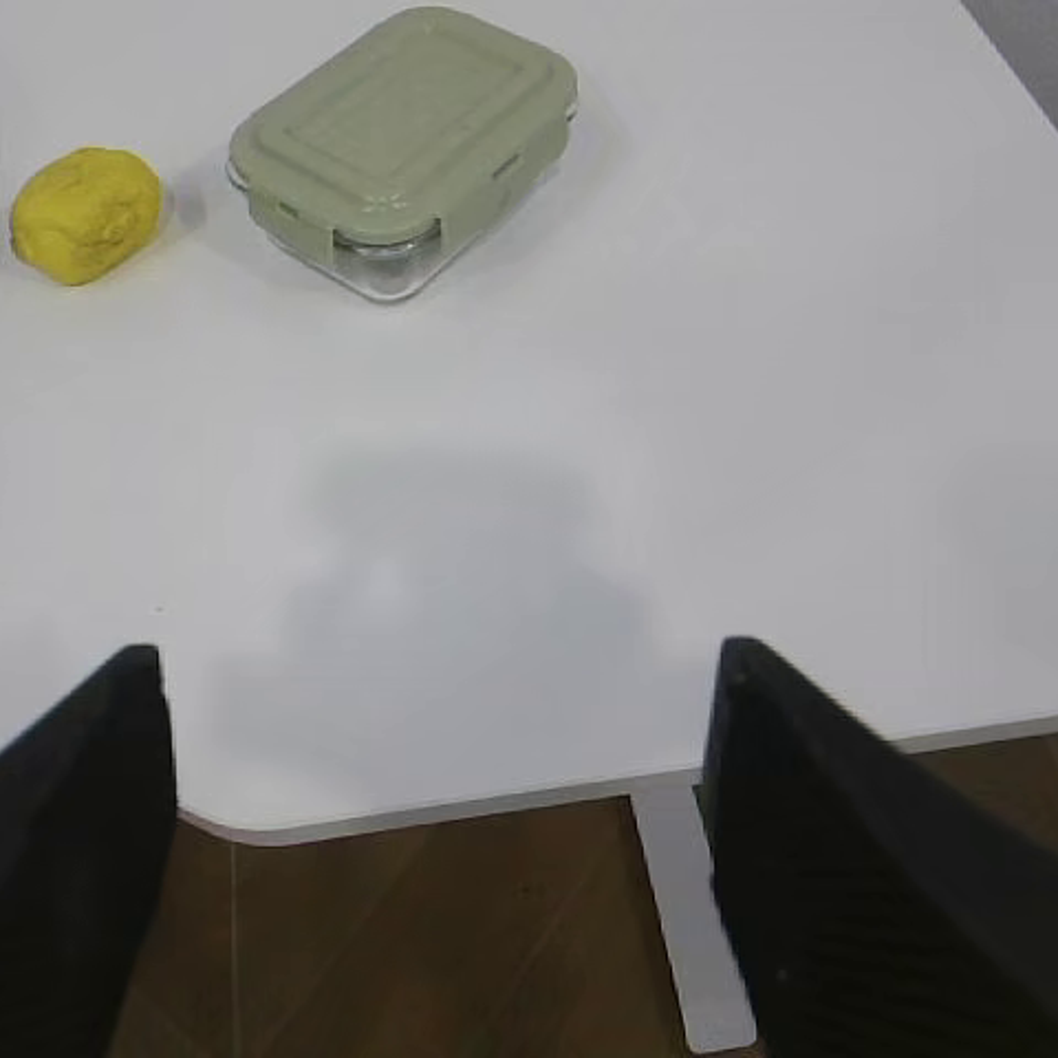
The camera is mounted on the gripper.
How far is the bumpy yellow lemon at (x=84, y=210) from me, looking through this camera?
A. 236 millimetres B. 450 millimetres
B. 450 millimetres
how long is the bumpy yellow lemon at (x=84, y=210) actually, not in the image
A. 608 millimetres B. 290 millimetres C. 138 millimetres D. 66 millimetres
D. 66 millimetres
